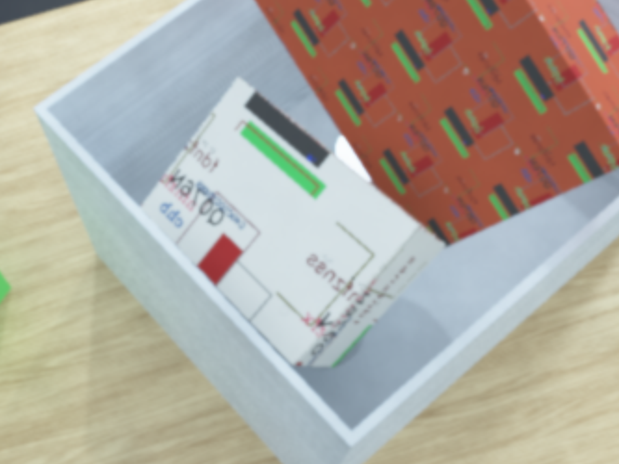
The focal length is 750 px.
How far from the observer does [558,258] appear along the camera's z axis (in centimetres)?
46.4

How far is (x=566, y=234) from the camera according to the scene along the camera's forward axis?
723mm

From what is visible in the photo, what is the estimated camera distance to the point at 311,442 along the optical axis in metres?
0.47

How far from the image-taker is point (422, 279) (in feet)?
2.27

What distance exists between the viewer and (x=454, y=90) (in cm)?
45.6

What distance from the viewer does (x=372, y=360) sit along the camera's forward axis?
0.65m

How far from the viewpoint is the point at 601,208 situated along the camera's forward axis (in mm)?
738

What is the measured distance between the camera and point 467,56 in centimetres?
44.4

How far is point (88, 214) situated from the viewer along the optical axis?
1.923ft
